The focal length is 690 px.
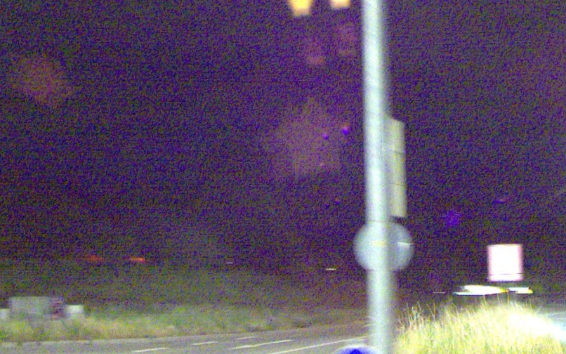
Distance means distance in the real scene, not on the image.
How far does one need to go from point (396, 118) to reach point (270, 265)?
1573 inches

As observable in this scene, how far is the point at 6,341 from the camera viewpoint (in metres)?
18.6

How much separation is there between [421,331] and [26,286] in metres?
21.0

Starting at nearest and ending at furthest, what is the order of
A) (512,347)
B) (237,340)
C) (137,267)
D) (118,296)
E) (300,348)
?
(512,347)
(300,348)
(237,340)
(118,296)
(137,267)

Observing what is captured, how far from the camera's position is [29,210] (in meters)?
33.7

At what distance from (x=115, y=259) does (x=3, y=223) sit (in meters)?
5.20

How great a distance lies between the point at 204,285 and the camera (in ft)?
113

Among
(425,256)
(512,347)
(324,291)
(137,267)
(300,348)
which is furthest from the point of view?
(425,256)

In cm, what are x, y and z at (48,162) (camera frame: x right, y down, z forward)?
(-2675, -132, 8217)

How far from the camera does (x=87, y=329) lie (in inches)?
828

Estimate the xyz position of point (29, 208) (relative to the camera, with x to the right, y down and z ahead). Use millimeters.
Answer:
(-11973, 1504, 33804)

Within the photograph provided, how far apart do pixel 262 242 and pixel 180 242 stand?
8219mm

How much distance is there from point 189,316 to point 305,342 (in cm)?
668

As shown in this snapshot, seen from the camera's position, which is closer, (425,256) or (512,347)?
(512,347)

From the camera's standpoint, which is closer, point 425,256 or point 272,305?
point 272,305

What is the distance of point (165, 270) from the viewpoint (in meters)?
34.4

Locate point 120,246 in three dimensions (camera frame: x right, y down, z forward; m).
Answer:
(-8.03, 3.33, 34.71)

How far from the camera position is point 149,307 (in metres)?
26.0

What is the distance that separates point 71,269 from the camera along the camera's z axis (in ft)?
102

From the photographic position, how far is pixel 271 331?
2356 centimetres

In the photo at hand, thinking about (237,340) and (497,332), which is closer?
(497,332)

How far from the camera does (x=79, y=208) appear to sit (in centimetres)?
3523

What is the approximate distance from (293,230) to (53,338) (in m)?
31.5
